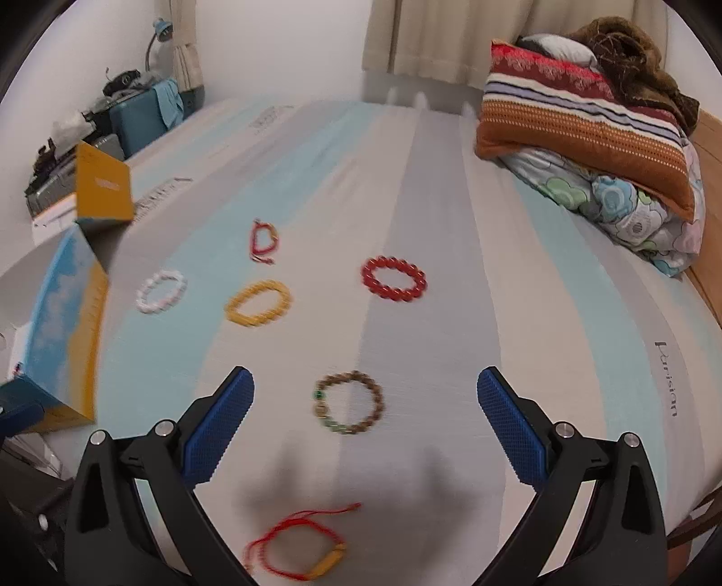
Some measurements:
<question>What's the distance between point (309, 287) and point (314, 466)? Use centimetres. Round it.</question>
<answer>19cm</answer>
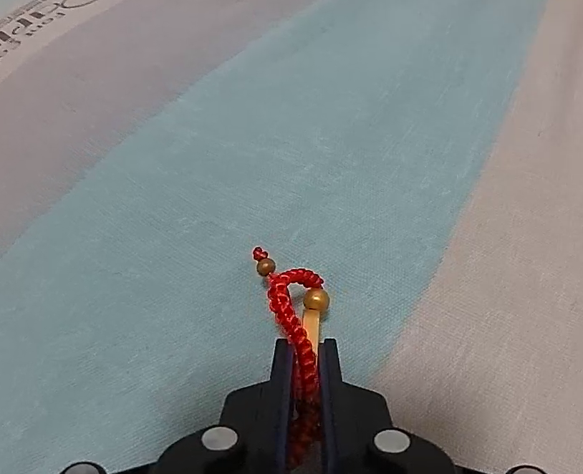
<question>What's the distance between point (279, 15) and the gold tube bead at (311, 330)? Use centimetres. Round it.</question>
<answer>21cm</answer>
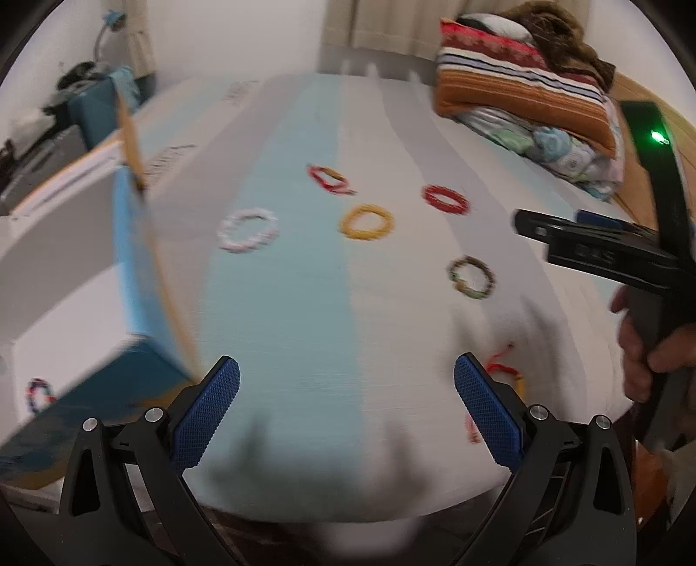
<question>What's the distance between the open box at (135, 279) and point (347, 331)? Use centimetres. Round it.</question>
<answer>18cm</answer>
